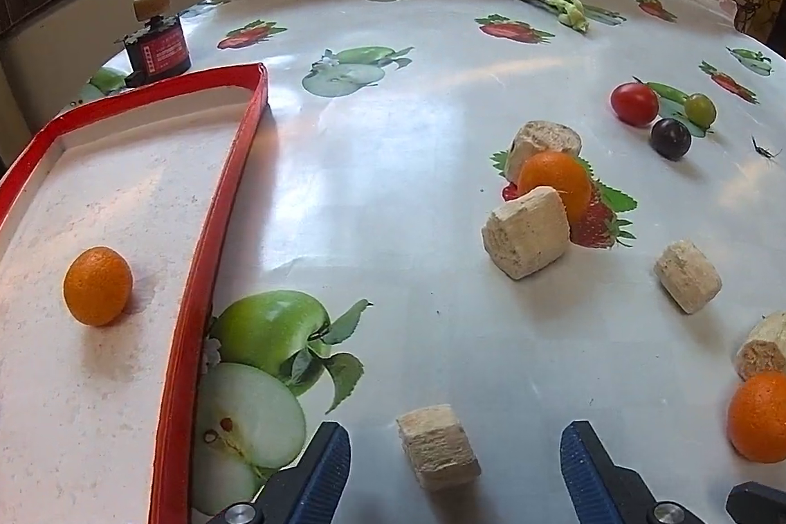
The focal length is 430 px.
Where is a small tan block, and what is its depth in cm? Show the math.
Location: (434, 441)
Edges: (420, 409), (454, 486)
Size in the image = √((454 − 420)² + (486 − 409)²) = 84 px
Physical size ≈ 2.5 cm
Distance from the camera = focal length × physical size ÷ size in the image = 430 × 2.5 ÷ 84 = 12.8 cm
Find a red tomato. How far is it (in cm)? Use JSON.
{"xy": [634, 104], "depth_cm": 24.4}
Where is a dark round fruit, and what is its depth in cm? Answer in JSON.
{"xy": [669, 138], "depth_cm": 23.2}
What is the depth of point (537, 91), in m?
0.271
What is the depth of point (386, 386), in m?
0.147
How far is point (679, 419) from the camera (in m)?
0.147
